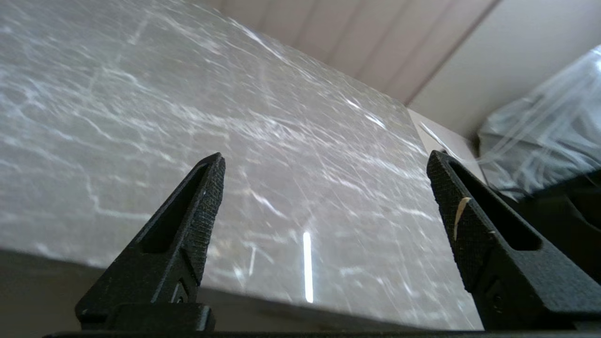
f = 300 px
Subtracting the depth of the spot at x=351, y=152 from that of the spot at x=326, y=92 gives 95 mm.
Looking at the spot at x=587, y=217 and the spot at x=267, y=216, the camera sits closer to the spot at x=267, y=216.
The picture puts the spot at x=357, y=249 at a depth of 320 mm.
